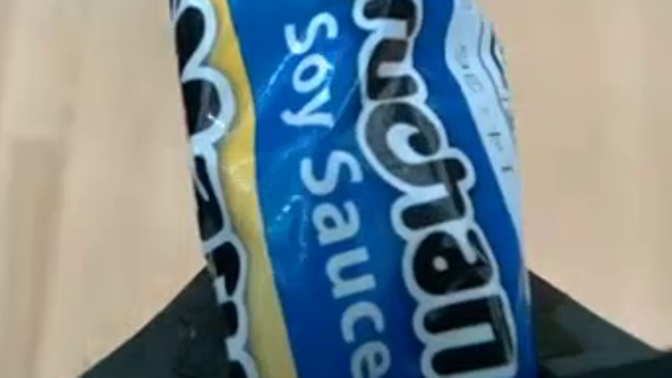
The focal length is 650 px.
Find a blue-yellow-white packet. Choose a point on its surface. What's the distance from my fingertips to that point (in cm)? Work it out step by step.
Where the fingertips would meet: at (334, 265), depth ≈ 10.9 cm
Blue-yellow-white packet: at (343, 83), depth ≈ 6.2 cm
Forward = object depth - fingertip depth = 6.2 - 10.9 = -4.7 cm
Right of the fingertips ≈ -0.4 cm
Down from the fingertips ≈ -2.5 cm
Total distance = sqrt(forward^2 + right^2 + down^2) = sqrt((-4.7)^2 + (-0.4)^2 + (-2.5)^2) = 5.3 cm
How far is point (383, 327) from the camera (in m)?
0.058
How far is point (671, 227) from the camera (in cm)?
33.6
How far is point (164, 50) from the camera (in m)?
0.378
